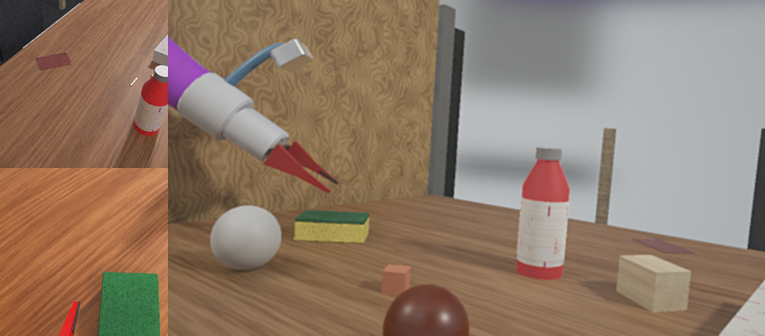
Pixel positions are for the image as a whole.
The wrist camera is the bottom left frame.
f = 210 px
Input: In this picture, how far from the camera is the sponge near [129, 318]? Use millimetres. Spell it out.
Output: one hundred ninety-five millimetres
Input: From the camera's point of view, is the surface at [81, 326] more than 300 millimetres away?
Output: no
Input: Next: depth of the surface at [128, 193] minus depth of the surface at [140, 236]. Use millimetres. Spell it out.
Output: forty-nine millimetres
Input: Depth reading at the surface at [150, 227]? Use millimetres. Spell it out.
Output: two hundred eighty-nine millimetres
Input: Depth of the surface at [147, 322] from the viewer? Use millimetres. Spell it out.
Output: one hundred eighty-nine millimetres
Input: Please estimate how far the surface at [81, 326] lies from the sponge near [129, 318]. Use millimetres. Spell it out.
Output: sixty-one millimetres
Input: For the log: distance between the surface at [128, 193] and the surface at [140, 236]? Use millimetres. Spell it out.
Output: ninety millimetres
